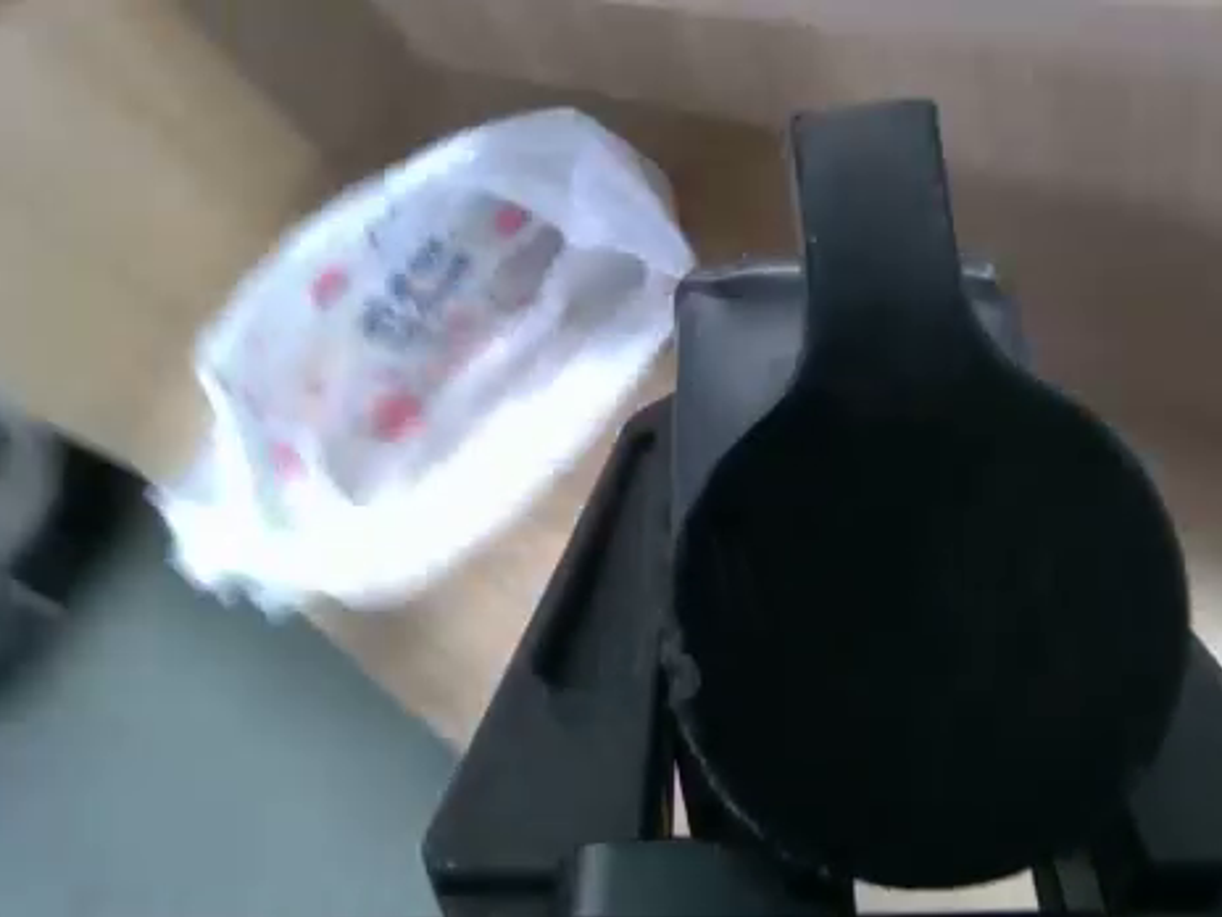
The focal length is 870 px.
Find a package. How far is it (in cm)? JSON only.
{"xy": [430, 346], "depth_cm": 63.7}
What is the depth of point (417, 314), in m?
0.640
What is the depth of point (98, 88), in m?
0.696
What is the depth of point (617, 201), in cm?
53.9
